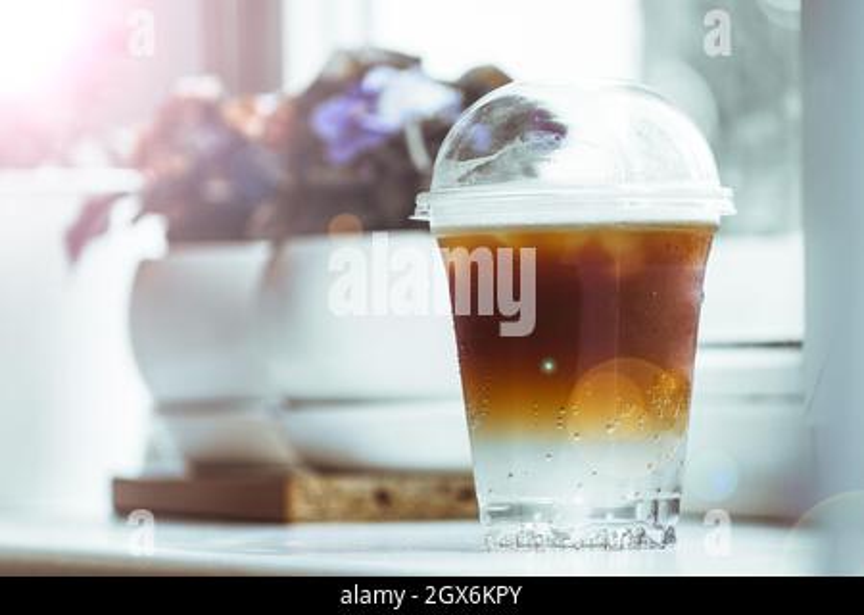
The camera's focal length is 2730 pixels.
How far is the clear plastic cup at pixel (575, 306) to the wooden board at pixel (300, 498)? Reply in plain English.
About 240mm apart.
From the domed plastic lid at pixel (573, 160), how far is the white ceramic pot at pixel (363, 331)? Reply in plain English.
237mm or so.
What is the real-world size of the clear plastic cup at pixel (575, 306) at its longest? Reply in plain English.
It measures roughly 138mm.
